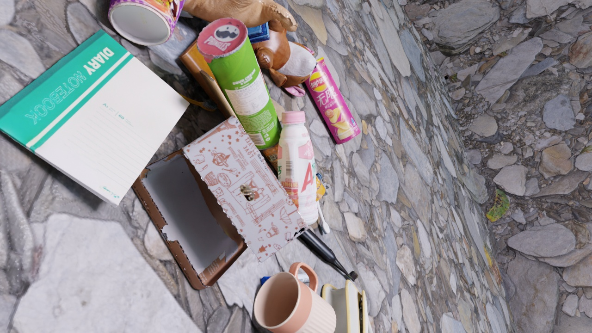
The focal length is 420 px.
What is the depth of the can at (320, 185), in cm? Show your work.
Opposite edges: (265, 149), (324, 194)
Real size across the view ≈ 14.1 cm
Size in the image = √((324 - 265)² + (194 - 149)²) = 74 px
Distance = focal length × real size / size in the image = 420 × 14.1 / 74 = 80.0 cm
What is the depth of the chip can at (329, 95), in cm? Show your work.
Opposite edges: (316, 60), (356, 136)
Real size across the view ≈ 21.3 cm
Size in the image = √((356 - 316)² + (136 - 60)²) = 86 px
Distance = focal length × real size / size in the image = 420 × 21.3 / 86 = 104.0 cm
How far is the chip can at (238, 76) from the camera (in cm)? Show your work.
Opposite edges: (216, 20), (261, 150)
Real size across the view ≈ 21.5 cm
Size in the image = √((261 - 216)² + (150 - 20)²) = 138 px
Distance = focal length × real size / size in the image = 420 × 21.5 / 138 = 65.4 cm
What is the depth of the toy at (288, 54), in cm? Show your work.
Opposite edges: (252, 44), (304, 93)
Real size across the view ≈ 15.1 cm
Size in the image = √((304 - 252)² + (93 - 44)²) = 71 px
Distance = focal length × real size / size in the image = 420 × 15.1 / 71 = 89.3 cm
